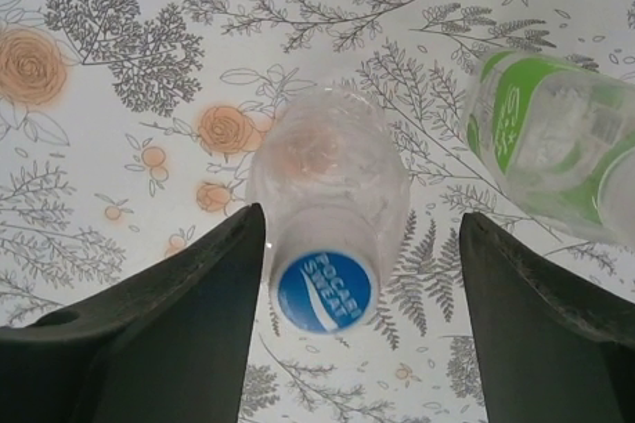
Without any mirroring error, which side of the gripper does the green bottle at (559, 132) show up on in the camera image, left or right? Right
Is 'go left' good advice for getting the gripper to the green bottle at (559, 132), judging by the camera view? No
